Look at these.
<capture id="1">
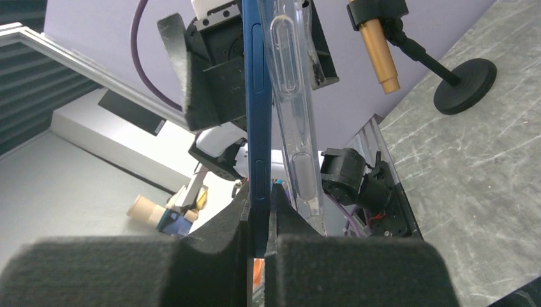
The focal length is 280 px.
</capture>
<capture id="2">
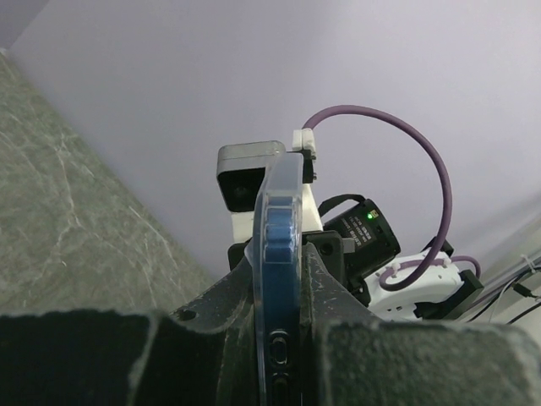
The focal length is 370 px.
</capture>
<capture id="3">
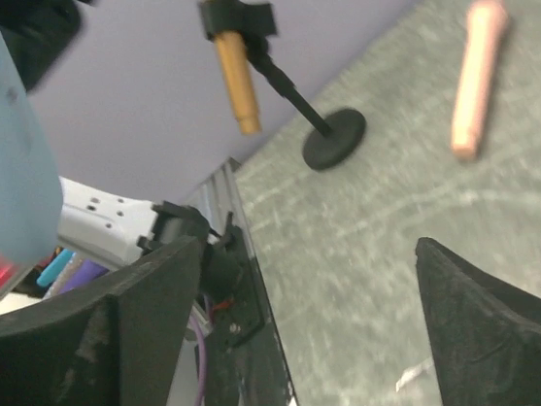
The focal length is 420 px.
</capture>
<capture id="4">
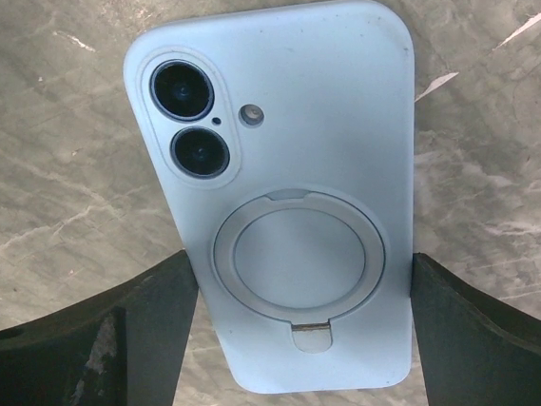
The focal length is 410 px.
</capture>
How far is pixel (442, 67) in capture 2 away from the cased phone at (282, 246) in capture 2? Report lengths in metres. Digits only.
0.76
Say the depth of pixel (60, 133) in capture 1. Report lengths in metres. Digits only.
3.01
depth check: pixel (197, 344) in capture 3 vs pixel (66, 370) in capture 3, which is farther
pixel (197, 344) in capture 3
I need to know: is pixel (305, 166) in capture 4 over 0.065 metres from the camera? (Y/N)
Y.
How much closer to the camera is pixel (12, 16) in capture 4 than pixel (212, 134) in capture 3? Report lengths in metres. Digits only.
0.67
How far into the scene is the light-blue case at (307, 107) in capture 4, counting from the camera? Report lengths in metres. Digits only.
0.11
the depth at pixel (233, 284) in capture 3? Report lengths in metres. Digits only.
0.57
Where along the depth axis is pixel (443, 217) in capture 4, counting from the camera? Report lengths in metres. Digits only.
0.14
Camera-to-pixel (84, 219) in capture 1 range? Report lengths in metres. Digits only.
2.59
